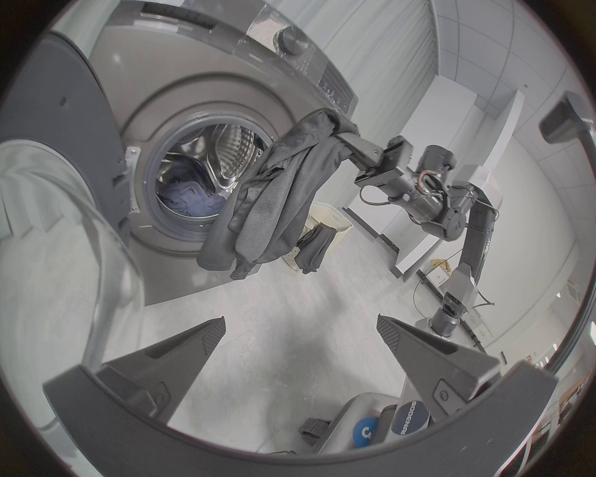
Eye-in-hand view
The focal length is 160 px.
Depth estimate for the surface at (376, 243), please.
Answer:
~2.35 metres
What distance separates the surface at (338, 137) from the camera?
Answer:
~0.18 metres
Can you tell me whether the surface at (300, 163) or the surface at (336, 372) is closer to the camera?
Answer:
the surface at (300, 163)
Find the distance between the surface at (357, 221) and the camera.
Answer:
~2.60 metres
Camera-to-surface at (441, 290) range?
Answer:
~1.95 metres
